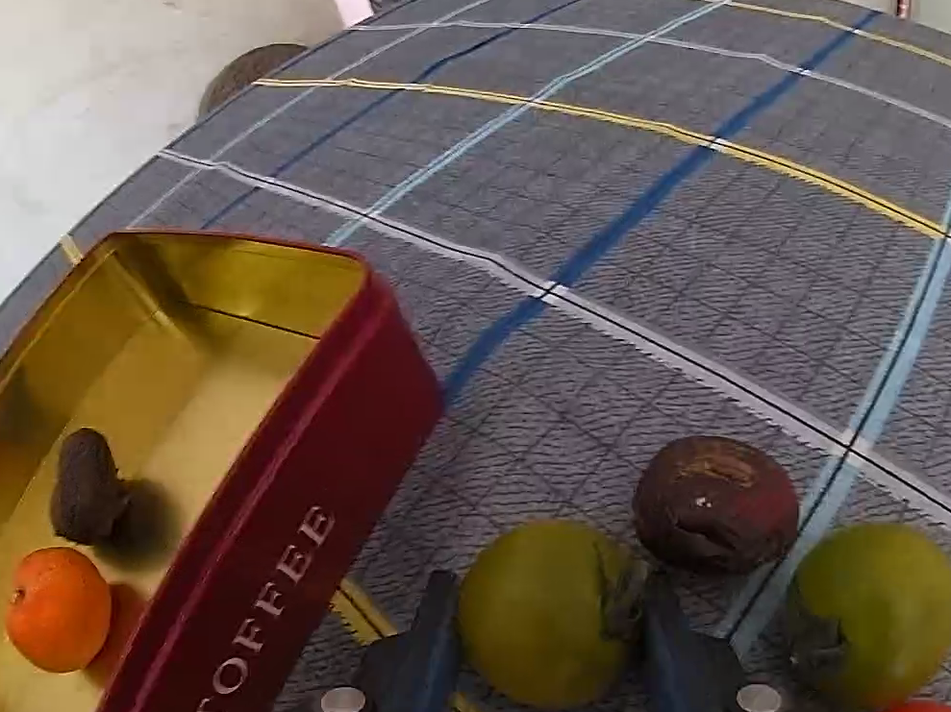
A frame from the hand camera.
Is the x-value of the orange fruit at pixel (62, 601) larger than that of the smooth green fruit at pixel (548, 598) in the image?
(a) yes (b) no
Answer:
(b) no
Left or right: which direction should I push the orange fruit at pixel (62, 601) to close its gap with the photo's centre line?
(a) left (b) right
Answer:
(b) right
